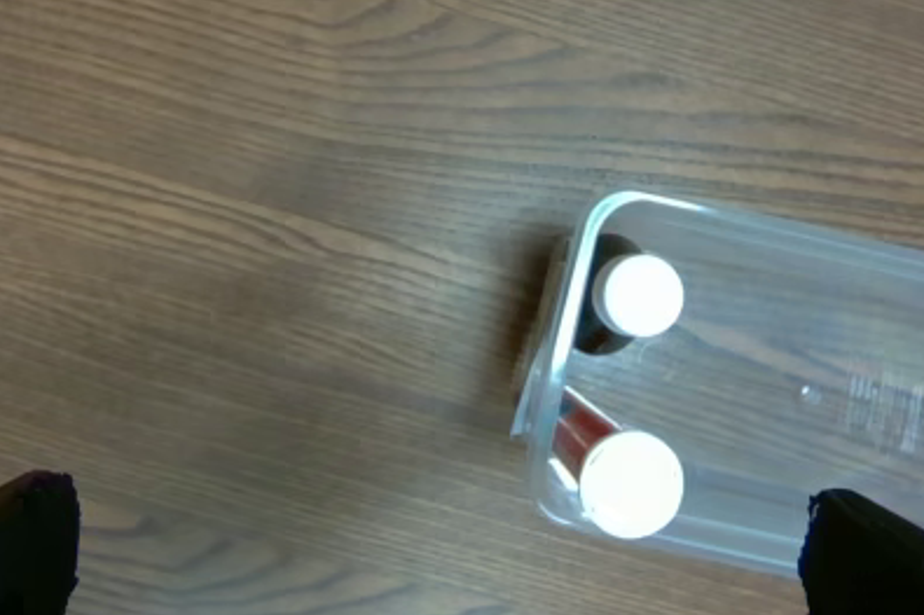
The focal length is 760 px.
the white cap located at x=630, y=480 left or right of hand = Right
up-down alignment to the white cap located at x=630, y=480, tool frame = Down: 10.3 cm
